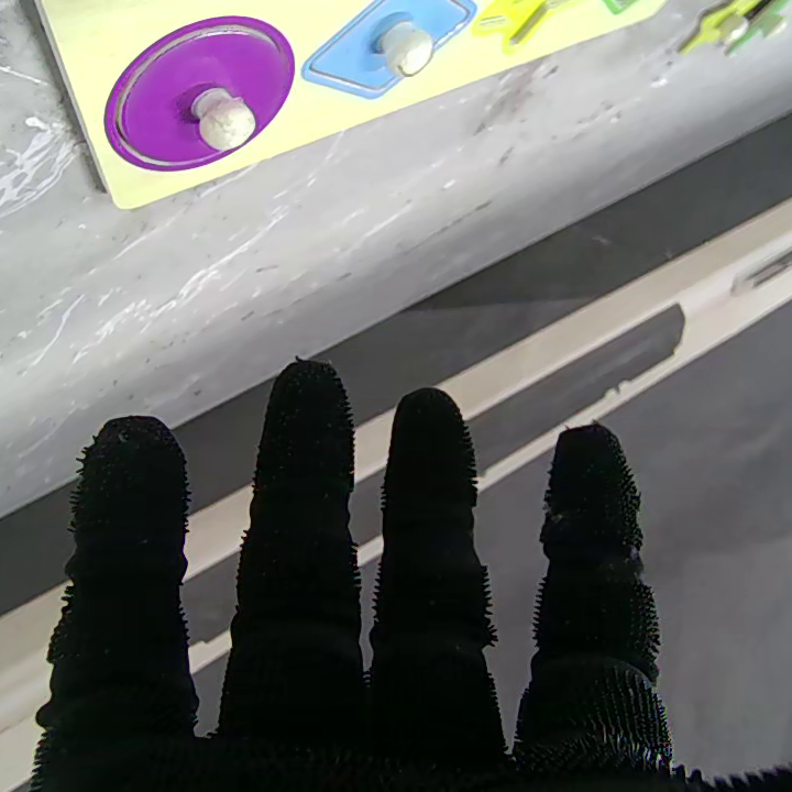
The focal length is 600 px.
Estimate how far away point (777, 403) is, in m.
0.650
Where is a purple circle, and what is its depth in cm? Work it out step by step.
Pixel: (224, 53)
Edge pixels: (115, 148), (284, 39)
Apparent size = √((284 - 115)² + (148 - 39)²) = 201 px
Real size ≈ 4.9 cm
Depth = focal length × real size / apparent size = 600 × 4.9 / 201 = 14.6 cm
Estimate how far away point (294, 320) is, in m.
0.383
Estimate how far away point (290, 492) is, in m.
0.101
